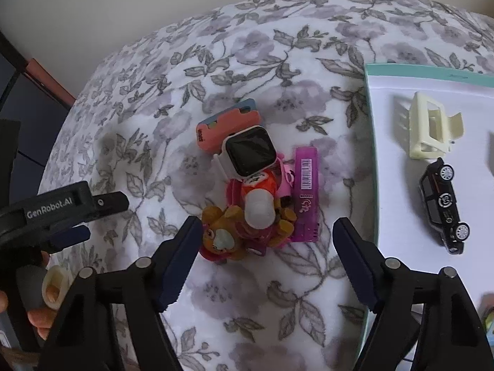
Viewed from the camera, which direction does the cream hair clip move if it trades places with the smartwatch: left or right?

left

To drag the black toy car toward the middle of the image, which side of it do you hold, right or left?

left

Along the image's horizontal, which way should someone push the cream hair clip to move it toward the smartwatch, right or left?

left

After a 180-degree roll of the camera about its lens axis, is the black toy car pictured to the right or left of the orange-and-white toy?

left

Does hugging the left side of the frame give less or more clearance from the teal-rimmed tray near column 395, row 194 than hugging the right side?

more

